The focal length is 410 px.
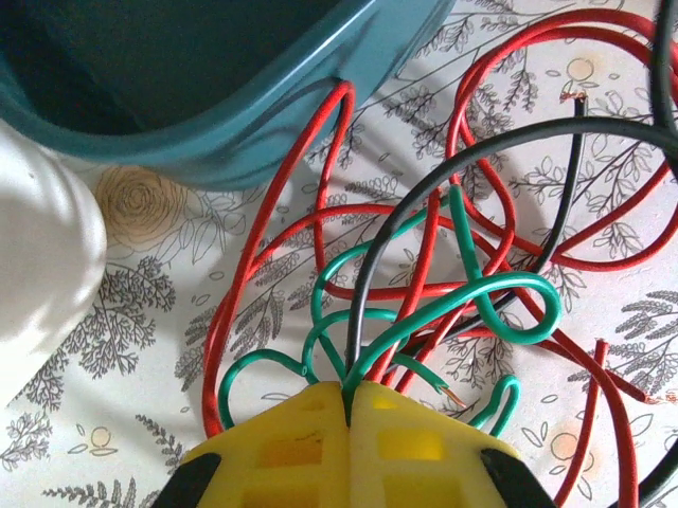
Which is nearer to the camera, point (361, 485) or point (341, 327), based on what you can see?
point (361, 485)

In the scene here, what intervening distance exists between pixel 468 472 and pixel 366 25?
0.315 feet

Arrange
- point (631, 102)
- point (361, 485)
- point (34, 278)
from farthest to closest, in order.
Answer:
point (631, 102), point (34, 278), point (361, 485)

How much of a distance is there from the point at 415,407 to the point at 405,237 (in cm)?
7.7

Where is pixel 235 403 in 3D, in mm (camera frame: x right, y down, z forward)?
(-38, 52, 144)

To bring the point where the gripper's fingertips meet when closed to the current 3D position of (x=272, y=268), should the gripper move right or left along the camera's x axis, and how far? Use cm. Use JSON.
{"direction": "left", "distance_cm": 2.7}

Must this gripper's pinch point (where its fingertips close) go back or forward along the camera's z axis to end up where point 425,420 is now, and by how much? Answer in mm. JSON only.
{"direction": "back", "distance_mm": 21}

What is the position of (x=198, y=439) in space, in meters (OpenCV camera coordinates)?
(-0.051, 0.065, 0.144)

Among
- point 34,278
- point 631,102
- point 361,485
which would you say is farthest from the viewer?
point 631,102

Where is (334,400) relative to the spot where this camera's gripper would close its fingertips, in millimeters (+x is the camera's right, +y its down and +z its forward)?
(-3, -5, -12)

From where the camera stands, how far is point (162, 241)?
15.8 cm

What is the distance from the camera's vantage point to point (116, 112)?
0.16 metres

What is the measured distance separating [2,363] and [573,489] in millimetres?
181

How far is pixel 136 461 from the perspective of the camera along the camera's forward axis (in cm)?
14.5

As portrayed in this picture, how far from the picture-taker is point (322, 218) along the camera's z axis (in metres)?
0.15

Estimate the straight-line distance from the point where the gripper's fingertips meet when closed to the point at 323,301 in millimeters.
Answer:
57

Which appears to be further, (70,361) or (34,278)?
(70,361)

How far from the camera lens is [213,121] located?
3.47 inches

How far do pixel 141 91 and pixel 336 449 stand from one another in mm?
163

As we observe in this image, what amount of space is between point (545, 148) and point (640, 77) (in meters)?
0.04

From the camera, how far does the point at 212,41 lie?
0.17 m

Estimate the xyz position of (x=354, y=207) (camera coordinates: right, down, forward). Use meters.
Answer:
(0.004, -0.016, 0.144)

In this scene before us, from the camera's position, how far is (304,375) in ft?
0.46

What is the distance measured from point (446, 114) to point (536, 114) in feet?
0.10

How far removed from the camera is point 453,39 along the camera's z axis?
156mm

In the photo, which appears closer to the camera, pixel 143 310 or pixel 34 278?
pixel 34 278

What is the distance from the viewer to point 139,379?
0.493ft
